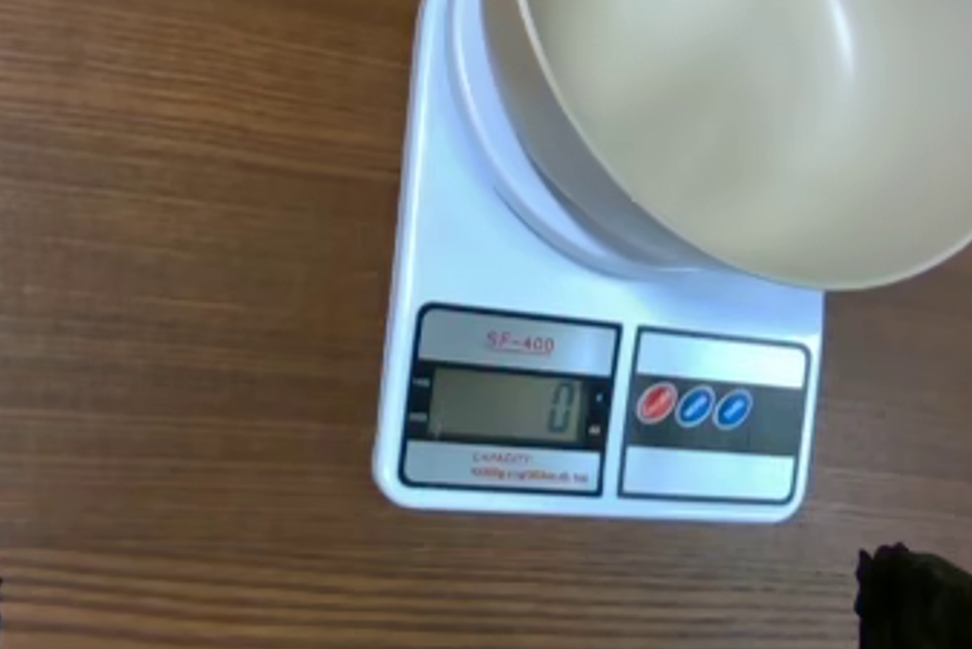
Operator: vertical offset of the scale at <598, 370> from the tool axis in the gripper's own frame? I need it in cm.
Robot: The up/down offset of the scale at <598, 370> from the tool axis, in the end effector's frame, is 9 centimeters down.
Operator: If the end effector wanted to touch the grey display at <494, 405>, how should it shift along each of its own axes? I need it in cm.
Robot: Right 1 centimeter, down 9 centimeters and forward 17 centimeters.
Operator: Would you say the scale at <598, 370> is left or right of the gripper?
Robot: Right.
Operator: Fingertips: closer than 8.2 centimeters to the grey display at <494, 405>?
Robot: No.
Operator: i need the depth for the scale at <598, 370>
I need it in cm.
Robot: About 30 centimeters.
